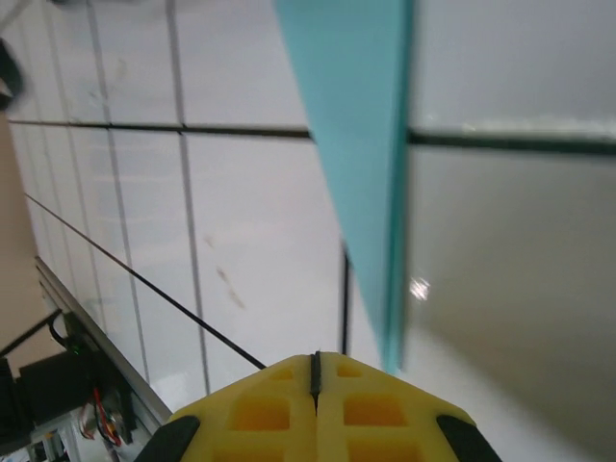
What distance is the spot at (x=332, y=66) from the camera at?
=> 4.2 in.
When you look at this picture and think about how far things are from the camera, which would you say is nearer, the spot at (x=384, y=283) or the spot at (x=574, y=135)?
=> The spot at (x=574, y=135).
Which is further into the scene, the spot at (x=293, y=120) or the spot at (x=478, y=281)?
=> The spot at (x=293, y=120).
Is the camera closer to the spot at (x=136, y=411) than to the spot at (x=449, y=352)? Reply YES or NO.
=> NO.
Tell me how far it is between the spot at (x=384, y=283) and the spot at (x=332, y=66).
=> 2.5 in.
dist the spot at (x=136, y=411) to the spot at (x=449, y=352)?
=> 13.6 in.
